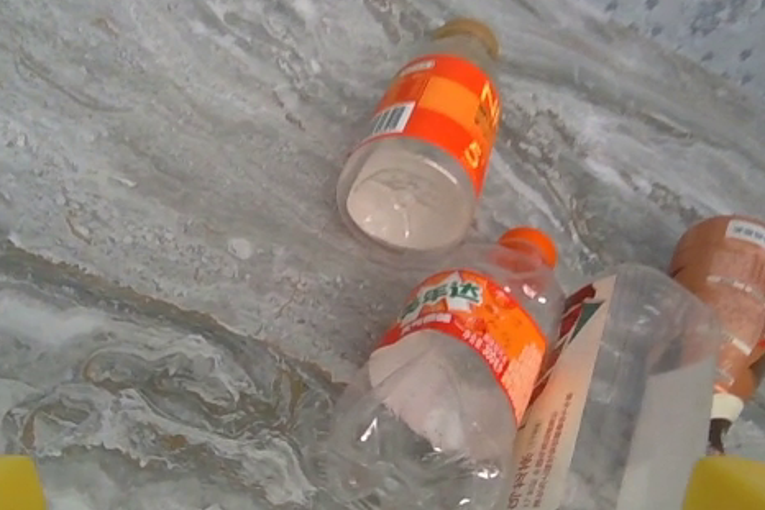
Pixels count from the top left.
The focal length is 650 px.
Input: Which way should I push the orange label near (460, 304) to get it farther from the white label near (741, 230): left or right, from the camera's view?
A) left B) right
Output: A
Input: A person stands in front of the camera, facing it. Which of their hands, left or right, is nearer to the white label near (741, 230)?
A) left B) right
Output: A
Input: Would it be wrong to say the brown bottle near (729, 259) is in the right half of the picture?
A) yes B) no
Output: B
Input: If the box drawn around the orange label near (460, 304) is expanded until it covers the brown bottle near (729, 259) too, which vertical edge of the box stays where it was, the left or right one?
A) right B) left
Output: B
